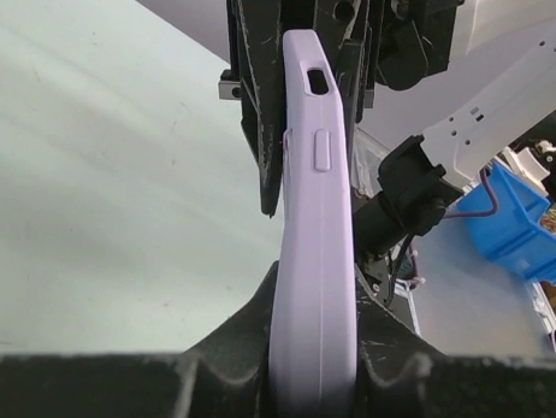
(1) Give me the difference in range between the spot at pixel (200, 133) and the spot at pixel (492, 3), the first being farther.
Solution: 22.2 cm
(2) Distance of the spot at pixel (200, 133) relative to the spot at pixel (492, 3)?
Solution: 33.0 cm
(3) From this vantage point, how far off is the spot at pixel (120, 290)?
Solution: 34.7 cm
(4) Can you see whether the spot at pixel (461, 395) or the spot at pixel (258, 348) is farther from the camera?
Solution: the spot at pixel (258, 348)
